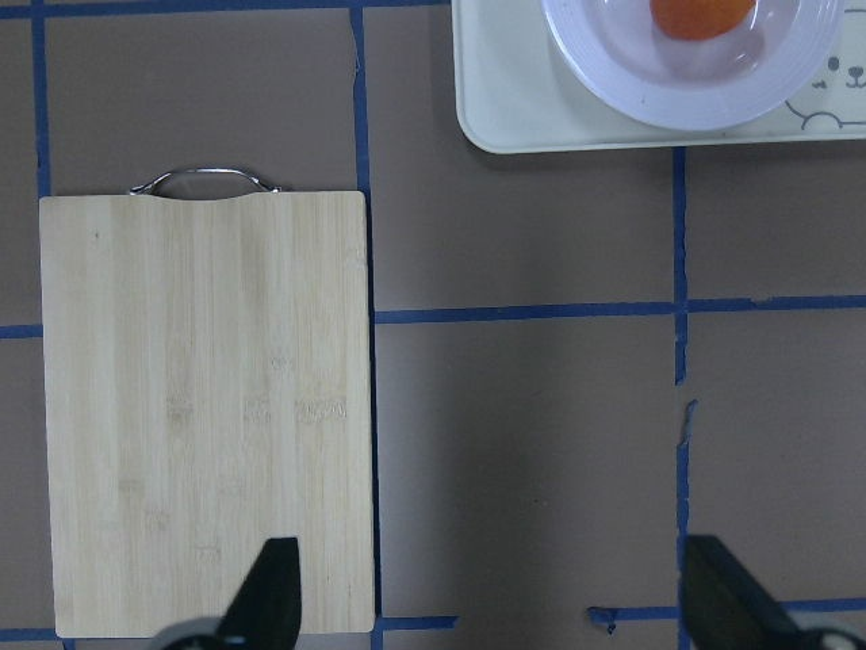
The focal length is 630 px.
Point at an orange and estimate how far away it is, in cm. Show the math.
Location: (678, 26)
Endpoints: (655, 20), (742, 20)
Apparent size = 742 - 655 = 87 px
True size ≈ 5.9 cm
Distance from the camera = focal length · true size / apparent size = 630 · 5.9 / 87 = 42.7 cm
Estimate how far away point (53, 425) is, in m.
0.472
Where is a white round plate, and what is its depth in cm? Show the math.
Location: (720, 81)
Endpoints: (568, 65), (819, 65)
Apparent size = 819 - 568 = 251 px
True size ≈ 18.5 cm
Distance from the camera = focal length · true size / apparent size = 630 · 18.5 / 251 = 46.4 cm
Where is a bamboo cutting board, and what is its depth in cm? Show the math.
Location: (206, 321)
Endpoints: (203, 202), (213, 615)
Apparent size = √((213 - 203)² + (615 - 202)²) = 413 px
True size ≈ 31.3 cm
Distance from the camera = focal length · true size / apparent size = 630 · 31.3 / 413 = 47.7 cm
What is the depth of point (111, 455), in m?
0.473
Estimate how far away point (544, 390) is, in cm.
48.4
